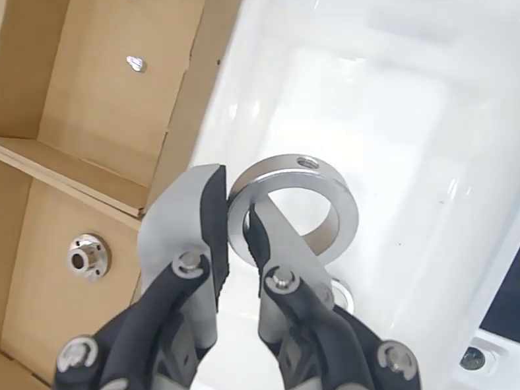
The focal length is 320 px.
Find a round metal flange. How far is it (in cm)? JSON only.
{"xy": [86, 252], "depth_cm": 35.3}
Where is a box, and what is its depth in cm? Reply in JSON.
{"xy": [66, 141], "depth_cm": 37.2}
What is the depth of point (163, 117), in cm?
33.3
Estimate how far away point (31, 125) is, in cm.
37.1
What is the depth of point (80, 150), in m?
0.37
